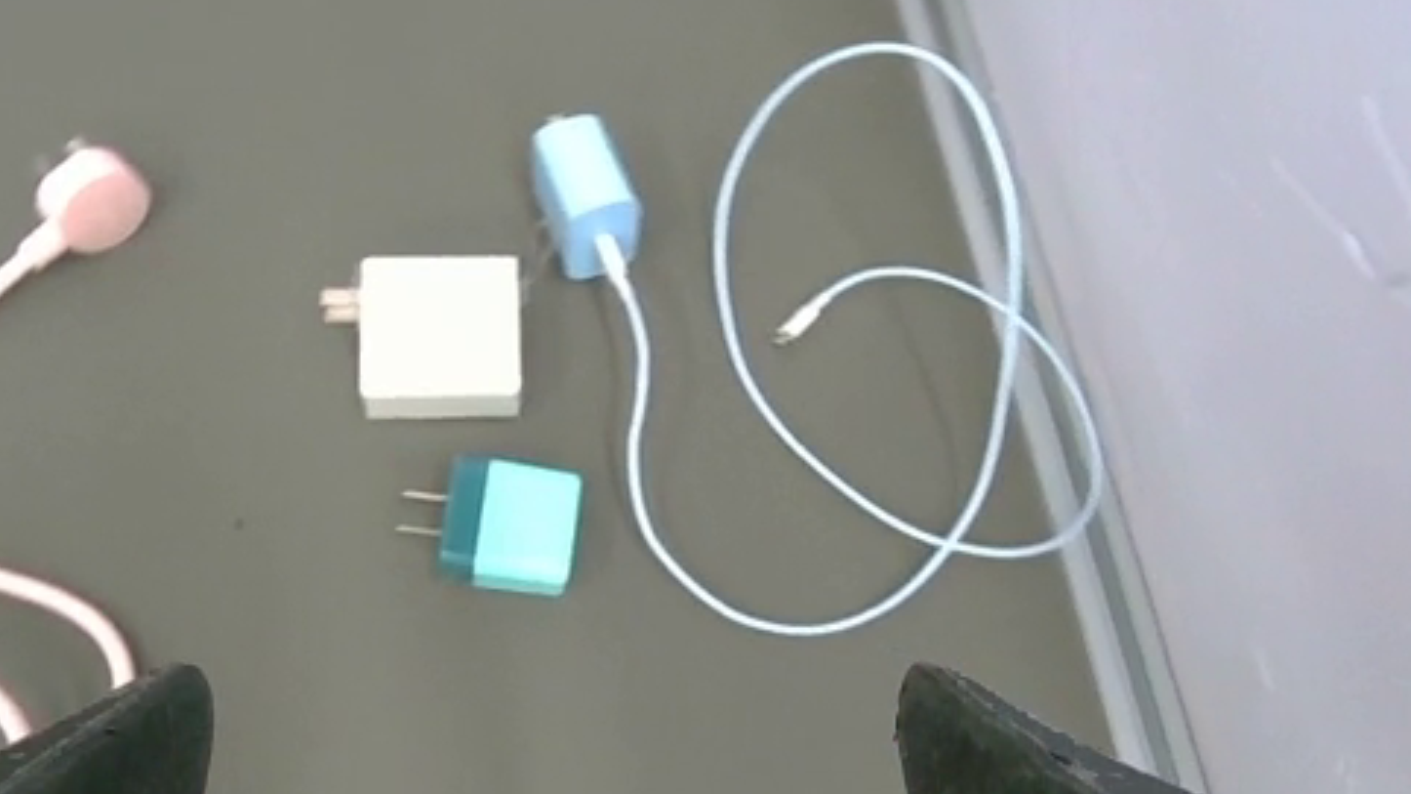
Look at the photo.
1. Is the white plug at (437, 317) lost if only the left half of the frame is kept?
no
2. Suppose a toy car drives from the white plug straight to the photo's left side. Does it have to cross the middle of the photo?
no
